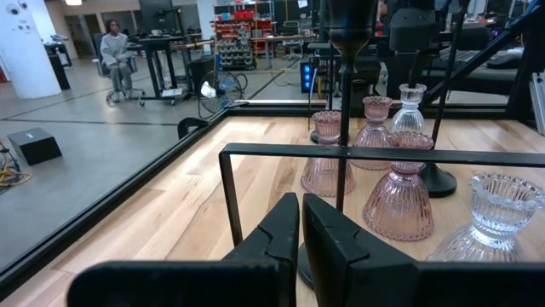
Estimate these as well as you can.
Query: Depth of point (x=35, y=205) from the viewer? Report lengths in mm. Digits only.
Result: 1836
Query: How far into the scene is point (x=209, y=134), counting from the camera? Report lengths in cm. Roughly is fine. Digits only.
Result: 66
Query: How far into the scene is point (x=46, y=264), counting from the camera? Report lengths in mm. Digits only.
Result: 305
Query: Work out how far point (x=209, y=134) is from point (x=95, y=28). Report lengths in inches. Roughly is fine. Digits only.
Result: 199
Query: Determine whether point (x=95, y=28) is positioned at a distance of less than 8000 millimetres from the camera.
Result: Yep.
